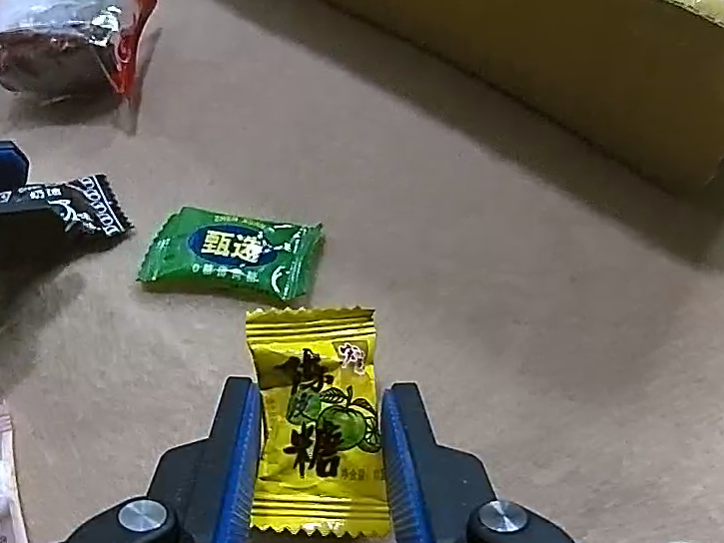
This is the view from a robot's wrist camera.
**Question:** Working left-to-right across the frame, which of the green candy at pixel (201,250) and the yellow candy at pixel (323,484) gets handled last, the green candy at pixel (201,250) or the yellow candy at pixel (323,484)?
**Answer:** The yellow candy.

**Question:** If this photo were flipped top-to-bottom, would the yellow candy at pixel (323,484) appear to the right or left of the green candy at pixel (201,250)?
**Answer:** Right.

